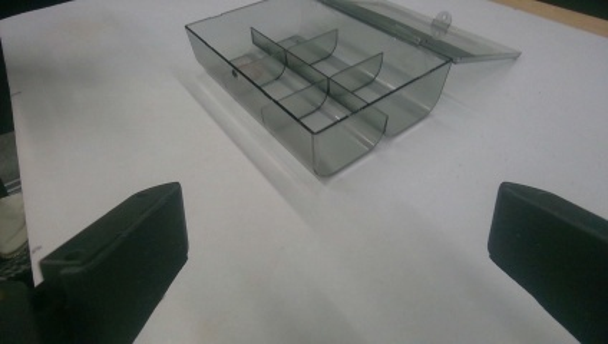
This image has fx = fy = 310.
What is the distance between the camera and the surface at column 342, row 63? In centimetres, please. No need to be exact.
29
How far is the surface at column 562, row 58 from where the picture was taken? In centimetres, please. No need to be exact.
29
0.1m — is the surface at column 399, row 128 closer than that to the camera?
no
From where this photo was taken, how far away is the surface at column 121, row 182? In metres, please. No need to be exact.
0.21
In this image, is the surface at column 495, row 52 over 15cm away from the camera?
yes
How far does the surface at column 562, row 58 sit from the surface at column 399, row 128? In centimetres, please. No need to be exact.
20
